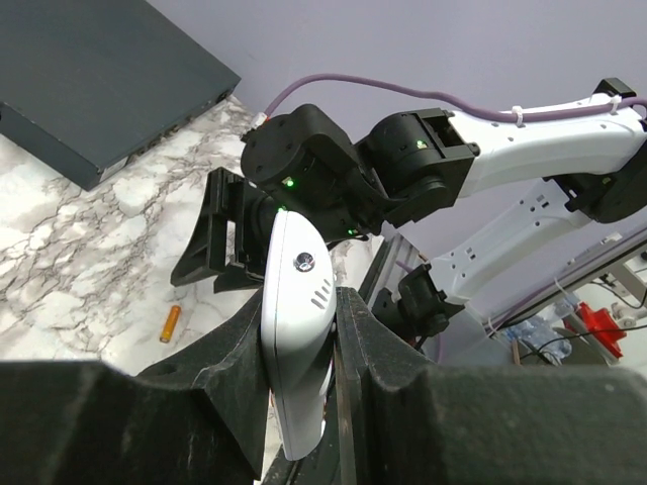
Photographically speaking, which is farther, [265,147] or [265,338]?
[265,147]

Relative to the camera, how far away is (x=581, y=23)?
60.8 centimetres

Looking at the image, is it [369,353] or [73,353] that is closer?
[369,353]

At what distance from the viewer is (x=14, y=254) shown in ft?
1.22

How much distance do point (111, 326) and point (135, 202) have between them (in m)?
0.18

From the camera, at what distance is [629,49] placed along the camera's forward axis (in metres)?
0.61

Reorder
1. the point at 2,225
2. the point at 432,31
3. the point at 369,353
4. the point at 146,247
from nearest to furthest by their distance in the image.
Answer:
the point at 369,353
the point at 2,225
the point at 146,247
the point at 432,31

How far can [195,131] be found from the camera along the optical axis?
664mm

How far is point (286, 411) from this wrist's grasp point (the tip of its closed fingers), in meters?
0.04

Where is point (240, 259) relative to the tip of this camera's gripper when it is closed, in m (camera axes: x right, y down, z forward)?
(-0.071, -0.008, 0.207)

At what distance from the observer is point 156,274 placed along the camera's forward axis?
1.488ft

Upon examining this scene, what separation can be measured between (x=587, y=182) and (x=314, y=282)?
1.331 ft

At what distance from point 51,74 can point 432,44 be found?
0.58 m

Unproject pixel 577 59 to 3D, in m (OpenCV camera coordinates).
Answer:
(0.405, -0.304, 0.631)

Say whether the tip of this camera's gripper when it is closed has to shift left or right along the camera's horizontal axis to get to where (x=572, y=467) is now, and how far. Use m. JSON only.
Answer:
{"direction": "right", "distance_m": 0.025}

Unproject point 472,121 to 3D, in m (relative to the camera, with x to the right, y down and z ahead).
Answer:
(0.121, -0.104, 0.327)

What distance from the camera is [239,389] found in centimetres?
7.5

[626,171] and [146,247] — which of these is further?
[146,247]

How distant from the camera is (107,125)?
484 millimetres

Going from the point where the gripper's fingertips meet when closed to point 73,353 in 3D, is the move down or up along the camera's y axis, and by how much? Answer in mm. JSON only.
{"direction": "down", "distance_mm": 76}

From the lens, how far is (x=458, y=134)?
31.6 centimetres

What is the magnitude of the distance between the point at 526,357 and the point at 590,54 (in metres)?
0.62

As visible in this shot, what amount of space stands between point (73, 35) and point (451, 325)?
795 mm

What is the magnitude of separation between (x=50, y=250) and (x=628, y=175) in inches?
22.45

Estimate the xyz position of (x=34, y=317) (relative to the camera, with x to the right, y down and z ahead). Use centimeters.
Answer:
(-26.1, 6.3, 35.0)

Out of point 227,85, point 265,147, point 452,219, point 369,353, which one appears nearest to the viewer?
point 369,353

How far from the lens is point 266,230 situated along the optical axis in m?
0.36
